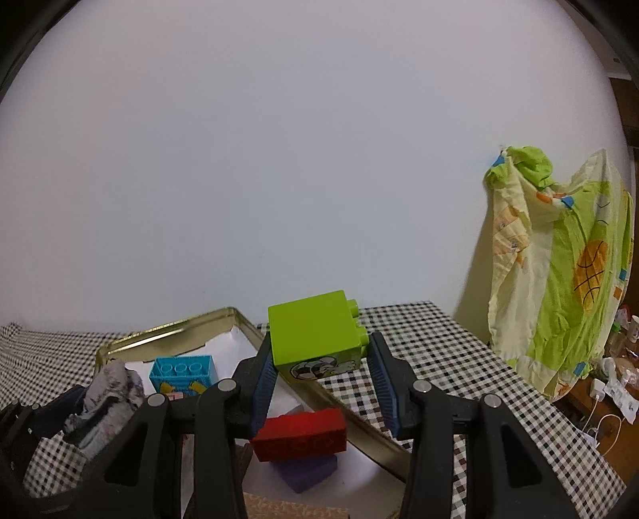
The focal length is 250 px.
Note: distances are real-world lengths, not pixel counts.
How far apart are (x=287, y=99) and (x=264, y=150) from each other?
0.077m

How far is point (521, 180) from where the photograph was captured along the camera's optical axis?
0.327 m

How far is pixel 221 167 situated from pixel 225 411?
0.959ft

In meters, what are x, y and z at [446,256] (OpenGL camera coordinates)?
(0.220, 0.031, -0.398)

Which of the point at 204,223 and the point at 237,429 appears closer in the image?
the point at 237,429

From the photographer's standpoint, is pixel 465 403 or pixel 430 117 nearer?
pixel 465 403

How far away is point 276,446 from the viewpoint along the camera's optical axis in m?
0.126

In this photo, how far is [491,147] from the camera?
1.112 feet

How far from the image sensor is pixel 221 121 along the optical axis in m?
0.250

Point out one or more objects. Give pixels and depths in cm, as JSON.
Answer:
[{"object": "green block", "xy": [314, 327], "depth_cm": 10.5}, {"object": "red block", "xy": [300, 435], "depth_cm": 12.7}]

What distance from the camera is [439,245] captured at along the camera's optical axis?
38.7cm

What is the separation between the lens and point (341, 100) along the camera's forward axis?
10.66 inches

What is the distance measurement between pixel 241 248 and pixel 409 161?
0.899 feet

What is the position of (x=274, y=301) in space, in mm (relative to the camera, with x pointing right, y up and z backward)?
(-71, -40, -356)

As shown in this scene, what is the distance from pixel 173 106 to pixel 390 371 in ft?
1.209

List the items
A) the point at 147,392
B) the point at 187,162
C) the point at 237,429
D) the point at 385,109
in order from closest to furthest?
the point at 237,429, the point at 147,392, the point at 187,162, the point at 385,109

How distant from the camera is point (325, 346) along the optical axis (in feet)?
0.328

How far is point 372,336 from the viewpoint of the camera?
110 mm
